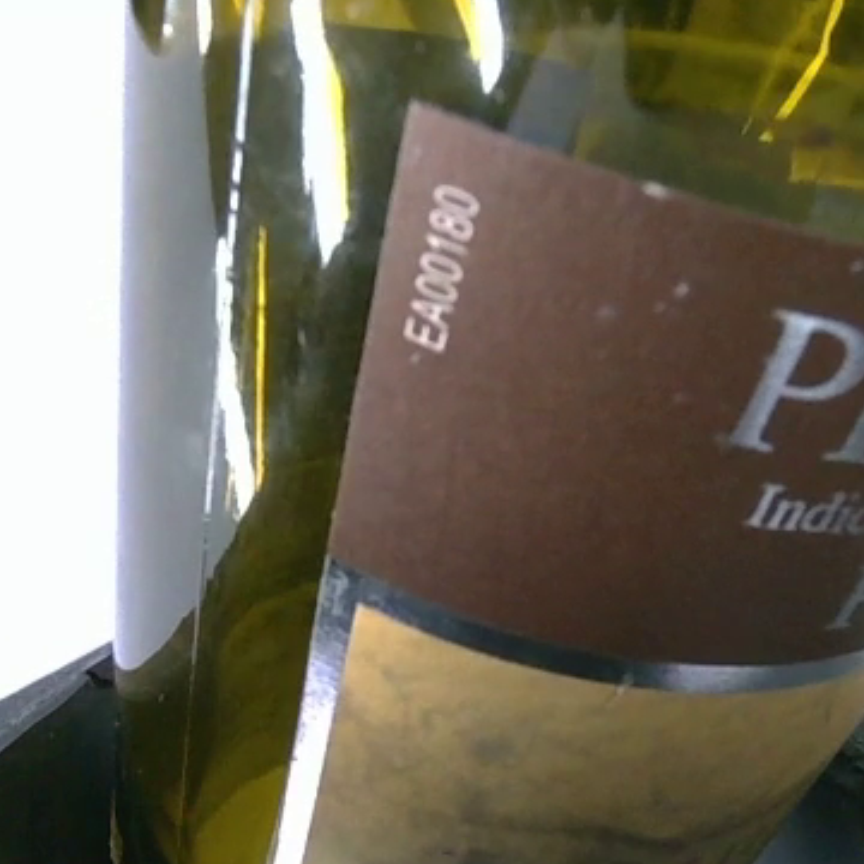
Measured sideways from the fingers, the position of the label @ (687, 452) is 2 cm right.
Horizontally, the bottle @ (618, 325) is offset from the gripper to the right.
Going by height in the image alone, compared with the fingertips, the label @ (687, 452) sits higher.
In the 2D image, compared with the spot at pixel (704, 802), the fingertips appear higher.
